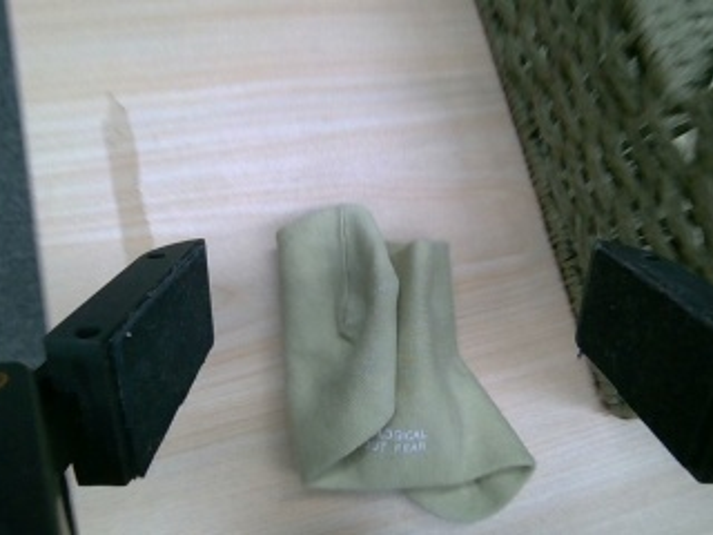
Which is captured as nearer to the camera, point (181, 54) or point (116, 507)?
point (116, 507)

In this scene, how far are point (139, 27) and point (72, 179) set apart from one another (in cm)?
6.5

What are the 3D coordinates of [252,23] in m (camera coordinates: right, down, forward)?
(-0.041, -0.097, 0.193)

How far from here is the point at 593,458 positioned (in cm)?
17.8

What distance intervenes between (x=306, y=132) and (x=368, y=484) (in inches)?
5.04

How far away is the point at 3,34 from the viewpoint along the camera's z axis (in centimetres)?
81.5

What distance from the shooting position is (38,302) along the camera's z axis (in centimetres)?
74.1

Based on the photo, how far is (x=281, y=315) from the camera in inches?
6.74

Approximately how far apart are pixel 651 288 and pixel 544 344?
4.31 inches

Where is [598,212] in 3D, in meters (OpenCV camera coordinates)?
(0.084, -0.019, 0.166)

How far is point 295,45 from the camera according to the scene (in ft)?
0.637

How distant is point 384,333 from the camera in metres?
0.157

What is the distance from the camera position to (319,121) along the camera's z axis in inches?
7.43

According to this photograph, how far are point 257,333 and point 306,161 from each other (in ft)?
0.219

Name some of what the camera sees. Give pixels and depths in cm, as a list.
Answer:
- olive sock [384,368]: 15.4 cm

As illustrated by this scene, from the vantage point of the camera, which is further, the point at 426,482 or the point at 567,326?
the point at 567,326

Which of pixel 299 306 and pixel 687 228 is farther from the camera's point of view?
pixel 299 306

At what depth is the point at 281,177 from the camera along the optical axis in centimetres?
18.2
